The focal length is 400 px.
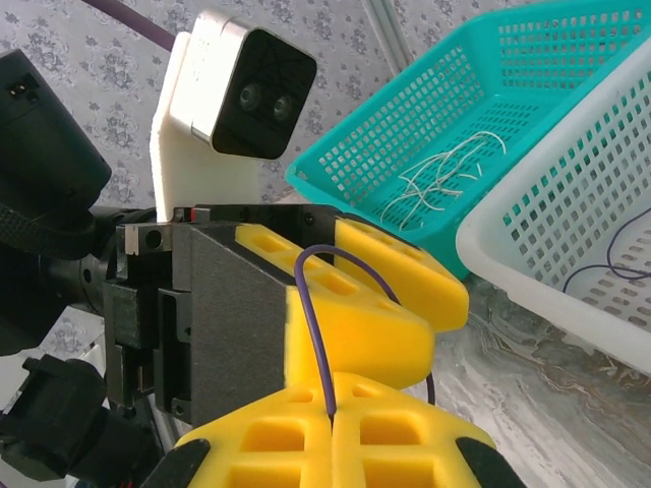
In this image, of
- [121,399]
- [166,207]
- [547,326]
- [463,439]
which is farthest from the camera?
[547,326]

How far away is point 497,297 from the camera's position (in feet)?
1.110

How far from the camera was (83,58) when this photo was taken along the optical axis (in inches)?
21.75

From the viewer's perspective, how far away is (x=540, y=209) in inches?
11.12

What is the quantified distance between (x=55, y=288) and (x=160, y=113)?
0.110 m

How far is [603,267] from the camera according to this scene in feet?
0.984

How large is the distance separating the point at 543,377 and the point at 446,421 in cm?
25.4

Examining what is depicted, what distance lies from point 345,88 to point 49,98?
2.303 feet

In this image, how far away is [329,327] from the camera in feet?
0.295

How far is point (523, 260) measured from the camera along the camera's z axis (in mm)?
283

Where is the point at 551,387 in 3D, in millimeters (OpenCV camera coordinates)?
(154, 98, 269)

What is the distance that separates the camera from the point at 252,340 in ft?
0.313

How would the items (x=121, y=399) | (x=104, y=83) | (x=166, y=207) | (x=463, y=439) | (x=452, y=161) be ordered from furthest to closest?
(x=104, y=83), (x=452, y=161), (x=166, y=207), (x=121, y=399), (x=463, y=439)

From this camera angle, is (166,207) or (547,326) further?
(547,326)

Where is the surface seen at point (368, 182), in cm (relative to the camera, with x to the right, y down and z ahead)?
(5.5, -8.1, 51.9)

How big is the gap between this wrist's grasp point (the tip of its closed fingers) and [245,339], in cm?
2.4

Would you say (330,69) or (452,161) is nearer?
(452,161)

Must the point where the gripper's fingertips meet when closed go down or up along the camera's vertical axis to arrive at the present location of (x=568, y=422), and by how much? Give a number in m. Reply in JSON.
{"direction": "down", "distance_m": 0.078}

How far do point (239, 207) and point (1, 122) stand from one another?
0.087 metres

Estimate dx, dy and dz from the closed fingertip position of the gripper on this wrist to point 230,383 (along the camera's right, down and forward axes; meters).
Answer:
(-0.025, 0.000, 0.007)

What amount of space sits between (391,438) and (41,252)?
162 millimetres

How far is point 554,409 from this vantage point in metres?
0.259

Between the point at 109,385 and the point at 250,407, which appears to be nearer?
the point at 250,407

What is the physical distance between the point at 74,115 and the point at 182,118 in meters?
0.554

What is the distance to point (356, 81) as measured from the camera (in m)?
0.802

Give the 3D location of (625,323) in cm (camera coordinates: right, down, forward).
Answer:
(13.2, 3.5, 17.5)

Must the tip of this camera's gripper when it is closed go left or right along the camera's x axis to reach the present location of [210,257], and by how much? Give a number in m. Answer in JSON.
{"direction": "left", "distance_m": 0.031}
